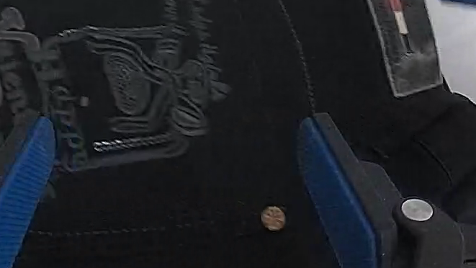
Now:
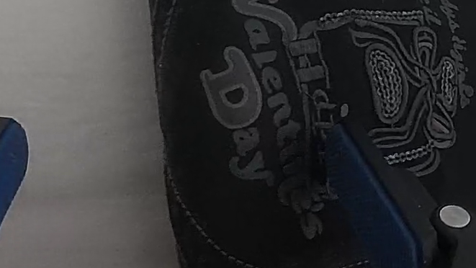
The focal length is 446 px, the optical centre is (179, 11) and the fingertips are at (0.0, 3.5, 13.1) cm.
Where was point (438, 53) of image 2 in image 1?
[182, 57]
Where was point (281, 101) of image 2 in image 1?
[19, 95]
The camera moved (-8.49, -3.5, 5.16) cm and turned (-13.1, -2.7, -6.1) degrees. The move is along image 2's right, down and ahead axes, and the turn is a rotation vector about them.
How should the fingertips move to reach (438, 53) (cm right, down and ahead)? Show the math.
In image 1: (182, 57)
Lens distortion: too large to triangulate
Depth ≈ 14.6 cm
Right of the camera ≈ 9.7 cm
Down from the camera ≈ 1.6 cm
Offset = (right, down, depth) − fingertips = (9.7, 1.6, 14.6) − (0.0, 3.5, 13.1) = (9.7, -1.9, 1.5) cm
Between the fingers? no
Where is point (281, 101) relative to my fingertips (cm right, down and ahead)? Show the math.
In image 1: (19, 95)
Lens distortion: large, but it mostly cancels out here
Corrected for the turn = (19, 95) rotated by (13.1, 2.7, 6.1) degrees = (42, -24)
Parallax in x = 42 − 281 = -239 px
Pixels from centre = 42 − 179 = -137 px
Depth = (focal length × move right − pixels from centre × move ahead) ÷ parallax = (446 × (-8.49) − (-137) × 5.16) ÷ (-239) = (-3786.54 − (-706.92)) ÷ (-239) = -3079.62 ÷ (-239) = 12.9 cm
Right of the camera ≈ 3.1 cm
Down from the camera ≈ 2.7 cm
Offset = (right, down, depth) − fingertips = (3.1, 2.7, 12.9) − (0.0, 3.5, 13.1) = (3.1, -0.8, -0.2) cm
Between the fingers? maybe
